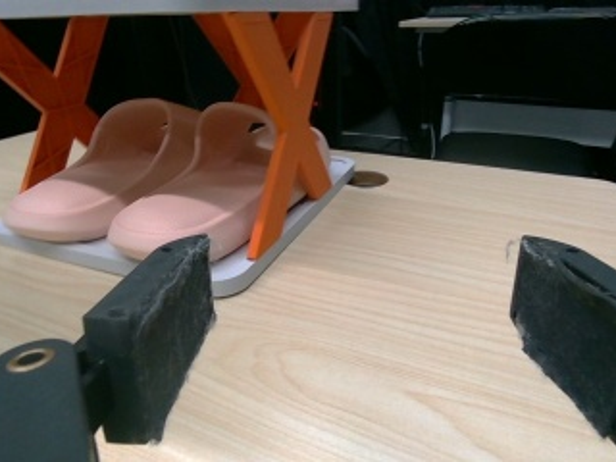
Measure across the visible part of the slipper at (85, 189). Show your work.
True size ≈ 16.6 cm
Edge pixels: (30, 235), (185, 108)
Size in pixels = sqrt((185 - 30)^2 + (235 - 108)^2) = 200 px
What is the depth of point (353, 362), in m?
0.216
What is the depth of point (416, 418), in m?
0.187
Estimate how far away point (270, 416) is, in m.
0.189
